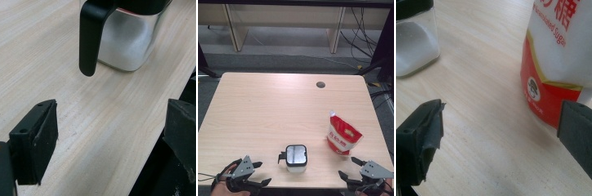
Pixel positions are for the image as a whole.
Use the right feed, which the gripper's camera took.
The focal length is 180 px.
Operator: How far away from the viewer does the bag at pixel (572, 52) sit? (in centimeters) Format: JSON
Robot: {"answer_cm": 11.3}
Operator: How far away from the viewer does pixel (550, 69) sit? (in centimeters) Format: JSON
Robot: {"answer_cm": 13.4}
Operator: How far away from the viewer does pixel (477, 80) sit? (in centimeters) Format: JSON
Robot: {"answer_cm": 21.6}
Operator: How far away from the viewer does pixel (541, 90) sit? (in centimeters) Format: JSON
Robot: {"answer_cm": 14.8}
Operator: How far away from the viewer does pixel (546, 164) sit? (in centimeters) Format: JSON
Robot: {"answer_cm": 15.6}
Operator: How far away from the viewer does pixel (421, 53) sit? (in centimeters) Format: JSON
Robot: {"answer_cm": 20.0}
